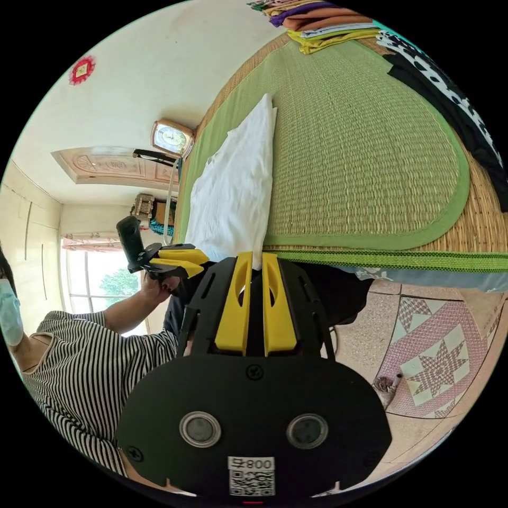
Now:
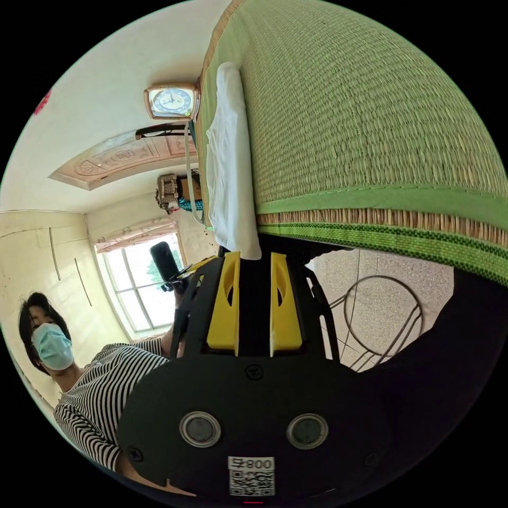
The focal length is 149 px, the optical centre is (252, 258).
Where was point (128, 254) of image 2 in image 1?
[89, 260]
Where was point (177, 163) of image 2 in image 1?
[158, 187]
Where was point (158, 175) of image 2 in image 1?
[138, 192]
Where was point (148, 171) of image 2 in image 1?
[131, 186]
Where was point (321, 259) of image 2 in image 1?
hidden
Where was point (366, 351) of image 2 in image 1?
hidden
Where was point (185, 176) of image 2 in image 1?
[163, 200]
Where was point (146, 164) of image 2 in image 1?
[132, 179]
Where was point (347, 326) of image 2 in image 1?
hidden
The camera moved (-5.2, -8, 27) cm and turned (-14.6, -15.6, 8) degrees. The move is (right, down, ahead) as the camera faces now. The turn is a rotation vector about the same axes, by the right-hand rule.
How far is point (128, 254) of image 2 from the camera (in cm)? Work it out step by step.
Same point in image 1: (89, 260)
Lens distortion: too large to triangulate
Depth by eye ~ 308.5 cm
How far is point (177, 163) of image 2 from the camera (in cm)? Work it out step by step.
Same point in image 1: (158, 187)
Lens distortion: too large to triangulate
Depth by eye ~ 207.7 cm
